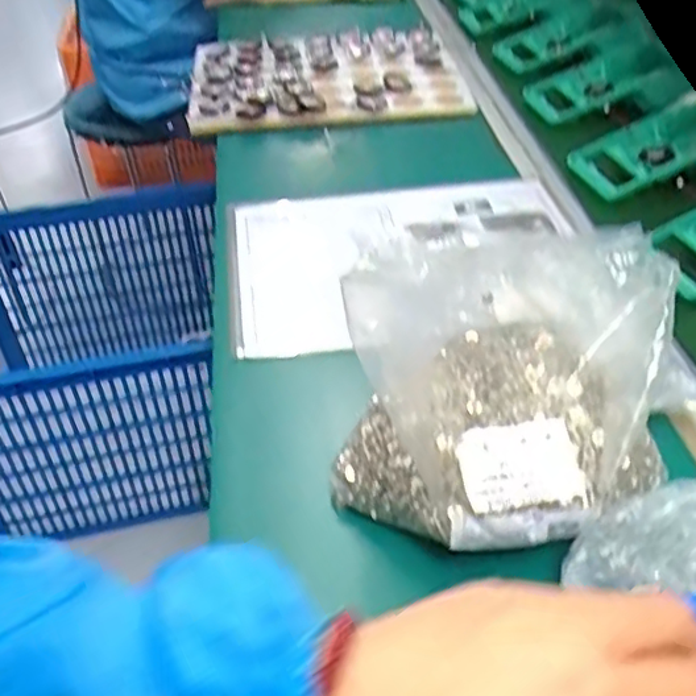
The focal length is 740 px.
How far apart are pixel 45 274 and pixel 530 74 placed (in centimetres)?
97.0

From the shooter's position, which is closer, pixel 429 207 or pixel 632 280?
pixel 632 280

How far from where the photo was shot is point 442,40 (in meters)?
0.981

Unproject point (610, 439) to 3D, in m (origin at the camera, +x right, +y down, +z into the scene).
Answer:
(0.134, 0.047, 0.376)

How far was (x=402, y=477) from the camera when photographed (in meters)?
0.402

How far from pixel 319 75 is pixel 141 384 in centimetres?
50.0

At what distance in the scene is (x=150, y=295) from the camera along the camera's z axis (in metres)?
1.528

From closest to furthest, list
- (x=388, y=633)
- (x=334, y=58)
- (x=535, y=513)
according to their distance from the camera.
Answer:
(x=388, y=633)
(x=535, y=513)
(x=334, y=58)

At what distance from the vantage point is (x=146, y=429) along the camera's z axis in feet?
3.763

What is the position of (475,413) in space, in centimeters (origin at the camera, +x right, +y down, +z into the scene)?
(7.2, 3.7, 41.5)

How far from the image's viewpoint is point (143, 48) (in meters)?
1.212

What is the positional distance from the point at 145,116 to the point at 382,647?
1263 millimetres

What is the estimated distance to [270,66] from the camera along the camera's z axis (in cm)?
91.3

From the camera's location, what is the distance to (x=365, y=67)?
903 mm

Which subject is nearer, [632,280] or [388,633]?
[388,633]

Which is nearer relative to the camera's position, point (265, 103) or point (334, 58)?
point (265, 103)

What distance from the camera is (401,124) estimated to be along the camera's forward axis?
821 millimetres

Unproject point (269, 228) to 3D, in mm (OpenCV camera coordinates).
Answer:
(-72, -110, 678)

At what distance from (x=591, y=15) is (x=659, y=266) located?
2.435 ft

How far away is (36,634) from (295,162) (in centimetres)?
63.7

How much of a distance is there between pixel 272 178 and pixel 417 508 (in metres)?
0.517

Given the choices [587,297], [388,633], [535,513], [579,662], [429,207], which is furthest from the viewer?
[429,207]

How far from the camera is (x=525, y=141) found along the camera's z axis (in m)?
0.824
